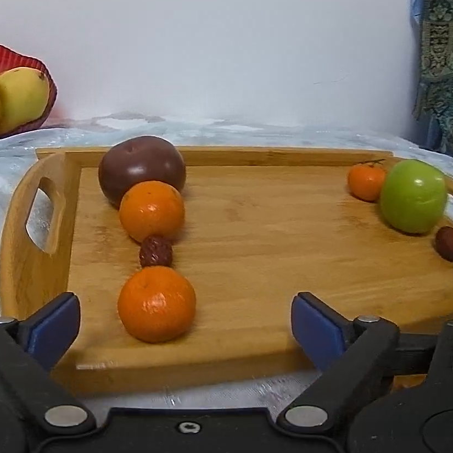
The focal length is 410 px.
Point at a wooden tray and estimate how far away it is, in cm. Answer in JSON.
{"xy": [274, 227], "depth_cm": 30.0}
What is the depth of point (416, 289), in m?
0.24
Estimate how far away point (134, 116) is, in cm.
66.9
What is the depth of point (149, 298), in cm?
18.1
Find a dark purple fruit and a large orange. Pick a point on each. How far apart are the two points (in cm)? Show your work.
Dark purple fruit: pixel (143, 158), depth ≈ 29.5 cm
Large orange: pixel (155, 302), depth ≈ 18.0 cm
Difference in the image plane ≈ 7.8 cm
Depth difference = 29.5 − 18.0 = 11.5 cm
Total distance = √(difference in the image plane² + depth difference²) = √(7.8² + 11.5²) = 13.9 cm
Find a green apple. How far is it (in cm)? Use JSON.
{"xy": [414, 188], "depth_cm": 28.1}
